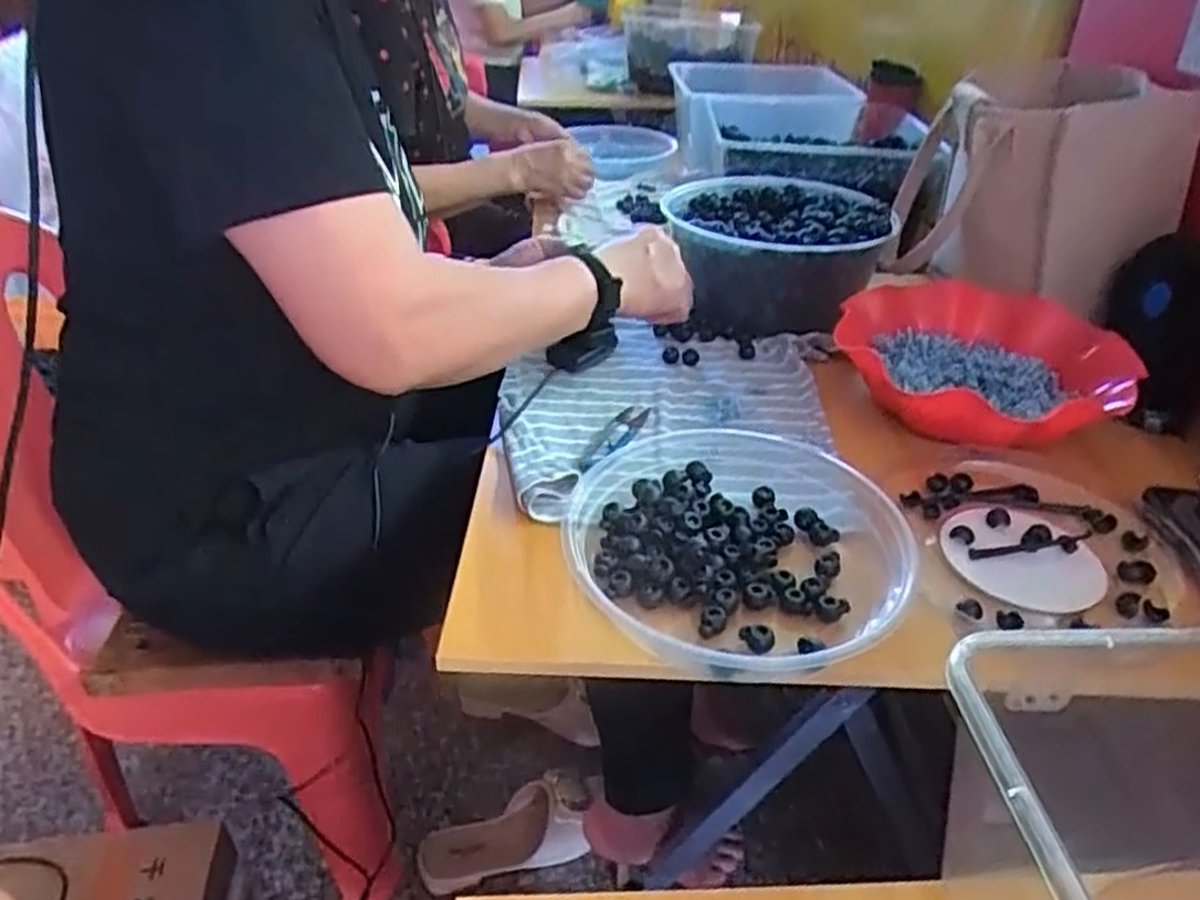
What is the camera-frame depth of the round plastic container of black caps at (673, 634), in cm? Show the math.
Opposite edges: (565, 554), (918, 554)
Physical size parallel to the image plane ≈ 22.3 cm
Size in the image = 918 − 565 = 353 px
Focal length ≈ 820 px
Depth = focal length × physical size ÷ size in the image = 820 × 22.3 ÷ 353 = 51.8 cm
